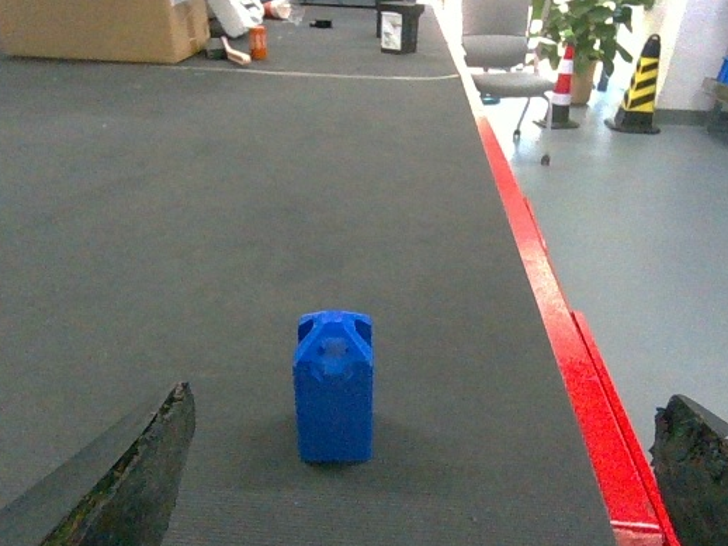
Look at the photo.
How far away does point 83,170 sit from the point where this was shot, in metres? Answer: 0.79 metres
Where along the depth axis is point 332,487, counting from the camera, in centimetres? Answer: 33 centimetres
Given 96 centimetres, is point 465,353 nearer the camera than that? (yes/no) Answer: Yes
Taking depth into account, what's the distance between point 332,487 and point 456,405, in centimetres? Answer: 11 centimetres
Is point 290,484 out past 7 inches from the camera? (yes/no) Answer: Yes
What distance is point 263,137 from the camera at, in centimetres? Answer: 95 centimetres
